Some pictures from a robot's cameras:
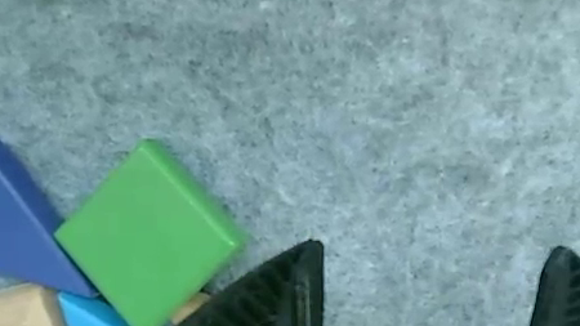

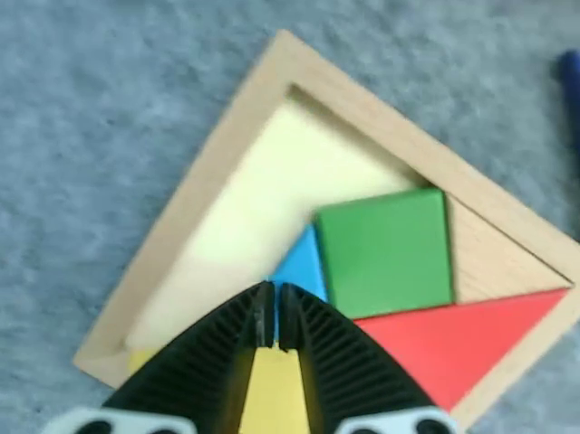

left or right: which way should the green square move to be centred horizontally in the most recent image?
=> left
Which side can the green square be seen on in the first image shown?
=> left
